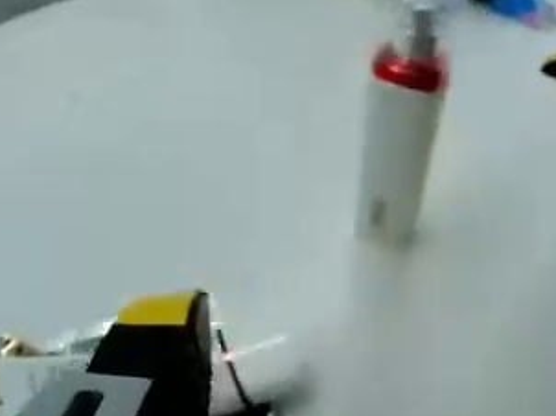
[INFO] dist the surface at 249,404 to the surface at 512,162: 0.307 m
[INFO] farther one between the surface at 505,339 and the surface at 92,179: The surface at 92,179
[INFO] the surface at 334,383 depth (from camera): 0.195 m
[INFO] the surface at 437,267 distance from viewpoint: 0.244 m
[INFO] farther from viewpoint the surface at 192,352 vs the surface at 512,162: The surface at 512,162
